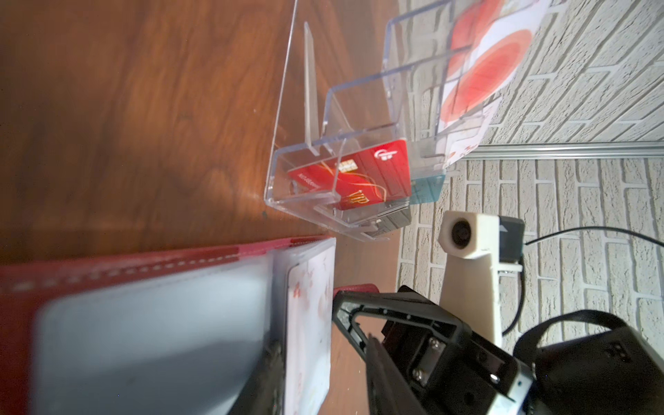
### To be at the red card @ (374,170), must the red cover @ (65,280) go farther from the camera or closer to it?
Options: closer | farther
farther

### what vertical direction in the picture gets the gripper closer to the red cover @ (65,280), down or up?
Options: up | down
up

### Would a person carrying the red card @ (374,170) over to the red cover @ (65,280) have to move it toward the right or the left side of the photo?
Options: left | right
left

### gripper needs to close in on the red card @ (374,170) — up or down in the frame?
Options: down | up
up

